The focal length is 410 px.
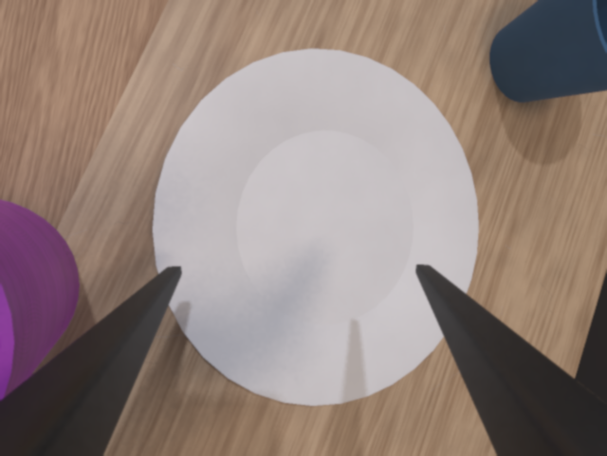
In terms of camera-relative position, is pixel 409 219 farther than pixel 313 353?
Yes

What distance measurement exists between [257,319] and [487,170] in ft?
0.69

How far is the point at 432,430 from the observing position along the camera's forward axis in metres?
0.30

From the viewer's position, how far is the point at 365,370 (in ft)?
0.87

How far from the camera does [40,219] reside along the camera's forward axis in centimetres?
20.2

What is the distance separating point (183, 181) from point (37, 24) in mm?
109

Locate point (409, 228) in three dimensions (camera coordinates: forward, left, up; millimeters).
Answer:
(287, -74, 0)

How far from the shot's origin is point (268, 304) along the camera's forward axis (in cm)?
25.1

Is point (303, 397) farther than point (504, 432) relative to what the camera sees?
Yes

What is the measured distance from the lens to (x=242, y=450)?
0.25 metres

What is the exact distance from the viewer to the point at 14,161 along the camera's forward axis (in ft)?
0.69

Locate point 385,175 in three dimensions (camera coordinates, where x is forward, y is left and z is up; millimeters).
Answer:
(279, -56, 36)

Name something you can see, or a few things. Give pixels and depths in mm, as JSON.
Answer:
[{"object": "plate", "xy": [314, 225], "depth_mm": 261}, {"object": "cup", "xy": [552, 51], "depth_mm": 262}]

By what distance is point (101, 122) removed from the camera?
224 millimetres

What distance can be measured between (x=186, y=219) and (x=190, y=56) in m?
0.10

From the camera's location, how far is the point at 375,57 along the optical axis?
11.03 inches

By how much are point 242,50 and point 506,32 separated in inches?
7.73

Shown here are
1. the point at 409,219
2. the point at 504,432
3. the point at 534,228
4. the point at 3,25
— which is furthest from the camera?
the point at 534,228
